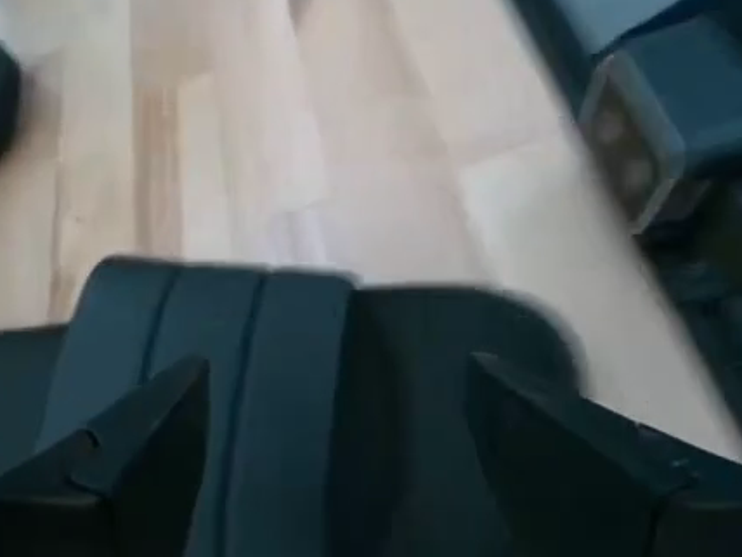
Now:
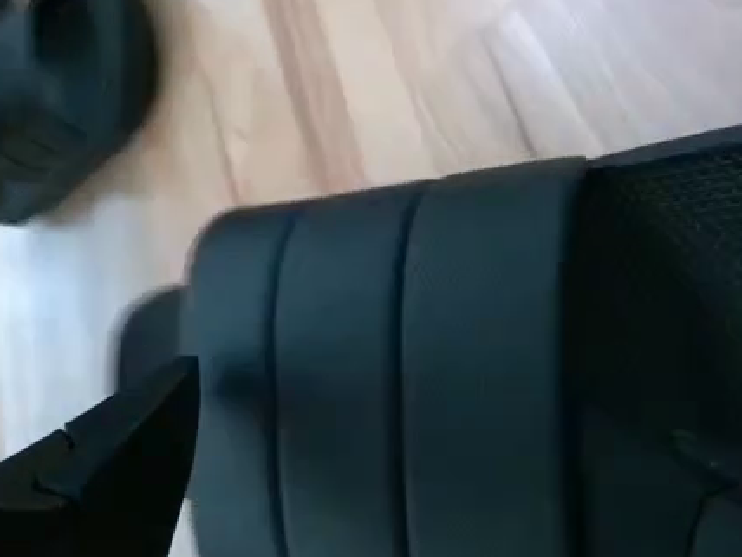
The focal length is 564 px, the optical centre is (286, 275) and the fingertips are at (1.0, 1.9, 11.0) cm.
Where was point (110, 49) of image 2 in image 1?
out of view
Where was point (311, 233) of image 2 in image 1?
[188, 288]
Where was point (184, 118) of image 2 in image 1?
[25, 190]
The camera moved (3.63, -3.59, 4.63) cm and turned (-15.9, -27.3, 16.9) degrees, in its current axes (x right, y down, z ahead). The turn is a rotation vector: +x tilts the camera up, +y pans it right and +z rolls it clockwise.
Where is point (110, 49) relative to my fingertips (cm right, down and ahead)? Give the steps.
Same point in image 1: out of view, so can't triangulate
Depth by eye: about 28.7 cm
Right of the camera = (x - centre x) * depth / focal length = (110 - 286) * 28.7 / 564 = -9.0 cm
Down from the camera = (y - centre y) * depth / focal length = (49 - 275) * 28.7 / 564 = -11.5 cm
Offset = (right, down, depth) - fingertips = (-9.0, -11.5, 28.7) - (1.0, 1.9, 11.0) = (-10.0, -13.4, 17.7) cm
If I closed now, would that point be between the fingertips? no
